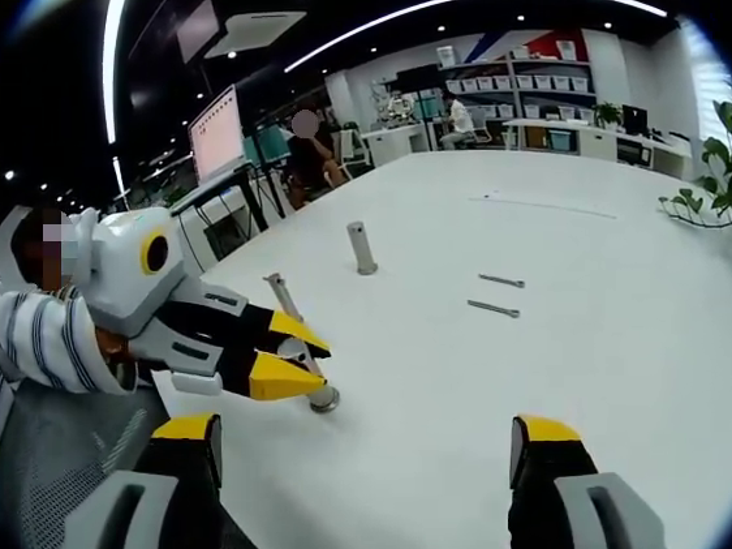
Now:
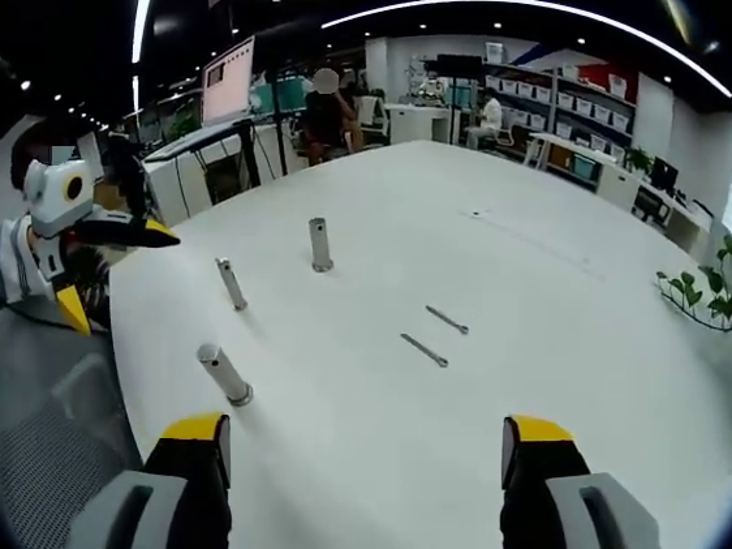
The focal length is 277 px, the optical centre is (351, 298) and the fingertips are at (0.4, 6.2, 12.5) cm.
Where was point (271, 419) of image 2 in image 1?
[365, 414]
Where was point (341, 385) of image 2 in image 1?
[428, 360]
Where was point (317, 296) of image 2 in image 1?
[371, 295]
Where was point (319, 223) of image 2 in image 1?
[358, 226]
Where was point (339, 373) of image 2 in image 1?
[422, 351]
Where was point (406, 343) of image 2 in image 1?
[475, 308]
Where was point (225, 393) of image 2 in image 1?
[310, 401]
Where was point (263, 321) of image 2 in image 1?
[327, 328]
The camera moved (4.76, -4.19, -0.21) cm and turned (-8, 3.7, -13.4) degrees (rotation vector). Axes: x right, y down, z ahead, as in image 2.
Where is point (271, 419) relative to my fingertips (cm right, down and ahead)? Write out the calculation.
In image 1: (365, 414)
Lens distortion: too large to triangulate
Depth by eye ≈ 20.2 cm
Right of the camera ≈ -6.5 cm
Down from the camera ≈ 9.7 cm
From the fingertips = (right, down, depth) − fingertips = (-6.5, 9.7, 20.2) − (0.4, 6.2, 12.5) = (-6.9, 3.5, 7.7) cm
Is that point where the fingertips would close? no
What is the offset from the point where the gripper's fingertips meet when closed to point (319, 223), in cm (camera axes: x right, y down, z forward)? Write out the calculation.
In image 1: (358, 226)
Lens distortion: small
Corrected for the turn = (358, 226) rotated by (8, -3.7, 13.4) degrees = (362, 185)
Shift in x = 362 − 319 = 43 px
Pixels from centre = 362 − 351 = 11 px
Depth = (focal length × move right − pixels from centre × move ahead) ÷ shift = (277 × 4.76 − 11 × (-0.21)) ÷ 43 = (1318.52 − (-2.31)) ÷ 43 = 1320.83 ÷ 43 = 30.7 cm
Right of the camera ≈ -3.7 cm
Down from the camera ≈ -8.6 cm
From the fingertips = (right, down, depth) − fingertips = (-3.7, -8.6, 30.7) − (0.4, 6.2, 12.5) = (-4.1, -14.8, 18.2) cm
Is that point where the fingertips would close? no
